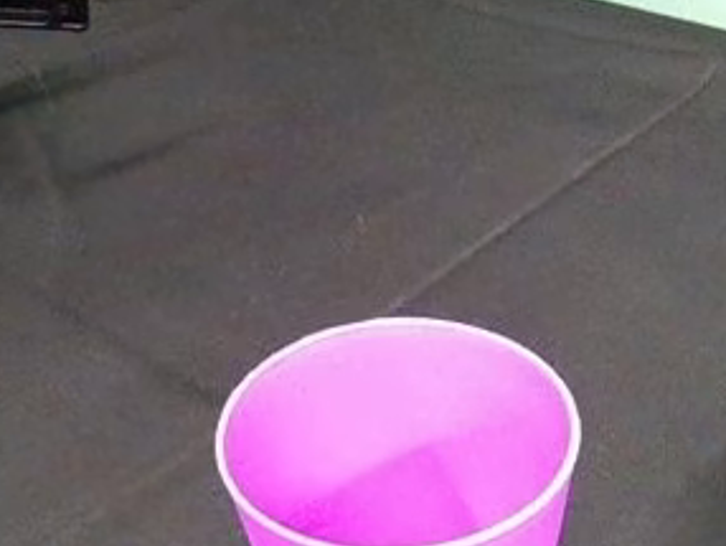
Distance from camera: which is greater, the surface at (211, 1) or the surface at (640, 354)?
The surface at (211, 1)
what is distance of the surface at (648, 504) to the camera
10.7 inches
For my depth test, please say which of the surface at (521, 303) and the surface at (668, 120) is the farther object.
The surface at (668, 120)
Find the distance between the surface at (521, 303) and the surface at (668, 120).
5.8 inches
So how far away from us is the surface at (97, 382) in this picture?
12.3 inches
